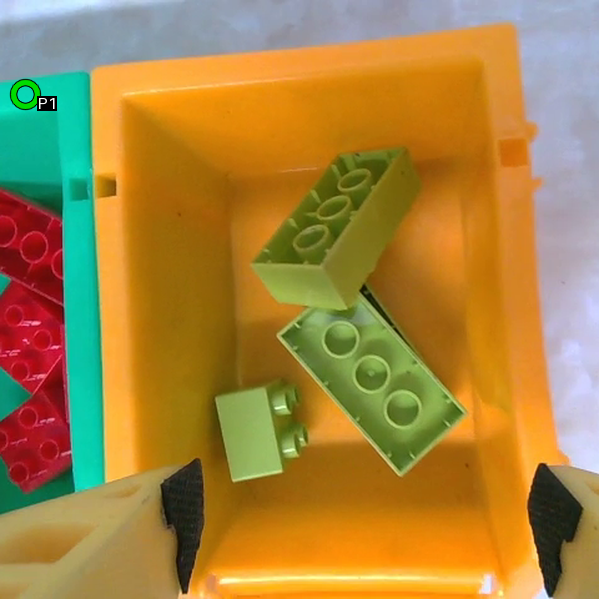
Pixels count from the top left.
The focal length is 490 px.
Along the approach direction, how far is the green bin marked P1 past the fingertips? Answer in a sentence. Measured along the approach axis, the fingertips are short of the green bin marked P1 by 8.8 centimeters.
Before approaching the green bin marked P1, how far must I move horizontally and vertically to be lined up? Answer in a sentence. Pointing the fingers straight at the green bin marked P1 calls for a shift of 10.0 centimeters left and 6.6 centimeters up.
